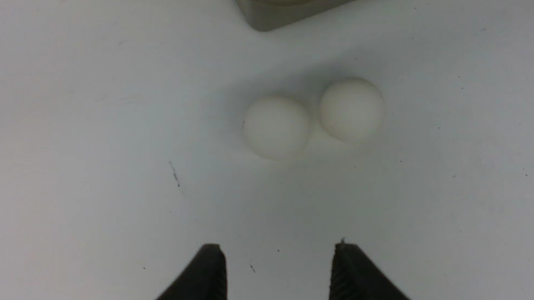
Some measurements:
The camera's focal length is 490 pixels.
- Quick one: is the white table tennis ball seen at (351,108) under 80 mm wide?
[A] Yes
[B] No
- [A]
